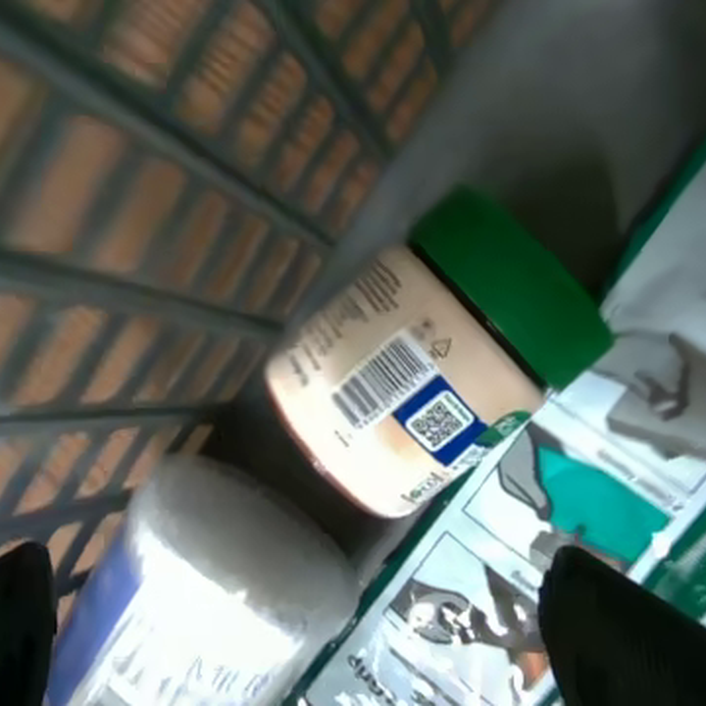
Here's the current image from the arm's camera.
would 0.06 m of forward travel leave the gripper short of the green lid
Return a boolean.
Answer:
True
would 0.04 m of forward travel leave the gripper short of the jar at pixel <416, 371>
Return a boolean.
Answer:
True
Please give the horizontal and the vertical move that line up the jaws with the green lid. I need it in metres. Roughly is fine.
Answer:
0.05 m right, 0.02 m up
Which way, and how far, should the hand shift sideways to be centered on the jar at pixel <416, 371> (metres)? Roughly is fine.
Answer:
0.03 m right
